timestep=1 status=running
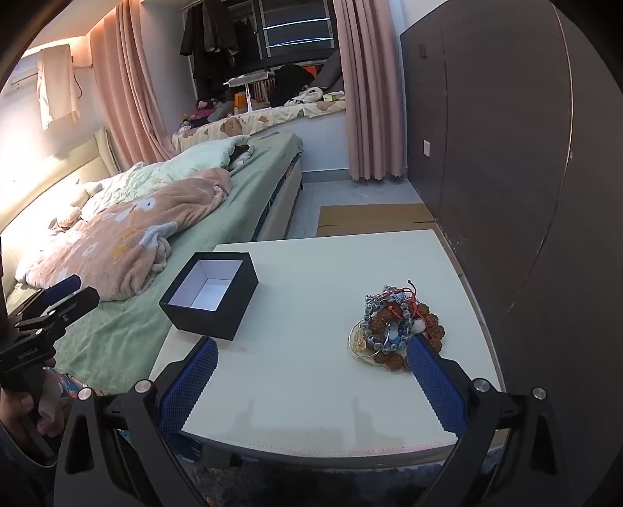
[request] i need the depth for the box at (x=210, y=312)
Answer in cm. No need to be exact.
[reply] 27
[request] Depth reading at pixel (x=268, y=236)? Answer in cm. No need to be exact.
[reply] 88
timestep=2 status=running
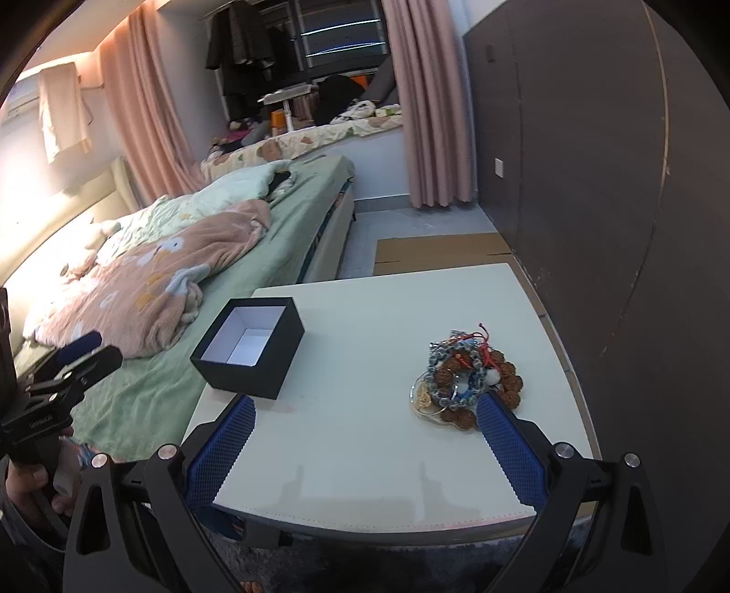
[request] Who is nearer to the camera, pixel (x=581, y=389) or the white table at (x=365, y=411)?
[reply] white table at (x=365, y=411)
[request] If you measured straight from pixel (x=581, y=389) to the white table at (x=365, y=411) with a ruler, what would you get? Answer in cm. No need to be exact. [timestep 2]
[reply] 76
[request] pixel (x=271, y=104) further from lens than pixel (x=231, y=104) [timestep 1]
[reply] no
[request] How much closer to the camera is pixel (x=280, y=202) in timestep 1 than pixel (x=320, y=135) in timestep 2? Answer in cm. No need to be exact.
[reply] 47
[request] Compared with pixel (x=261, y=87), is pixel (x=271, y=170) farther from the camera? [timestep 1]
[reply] no
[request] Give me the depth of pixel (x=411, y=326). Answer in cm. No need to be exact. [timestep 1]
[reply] 25
